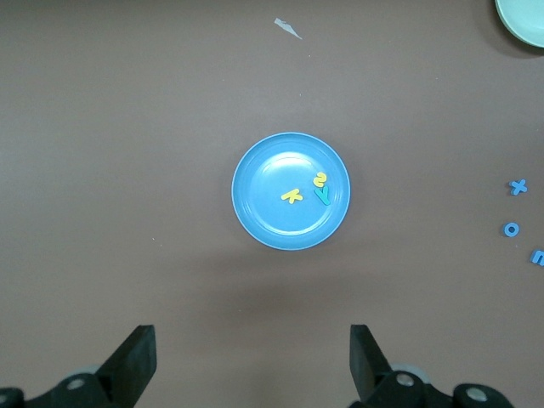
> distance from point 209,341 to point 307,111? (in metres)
about 0.446 metres
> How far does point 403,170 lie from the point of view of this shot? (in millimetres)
about 568 millimetres
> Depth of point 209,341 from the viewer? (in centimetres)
about 60.1 centimetres
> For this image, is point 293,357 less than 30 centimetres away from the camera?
nope
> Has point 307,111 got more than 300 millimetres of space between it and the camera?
yep
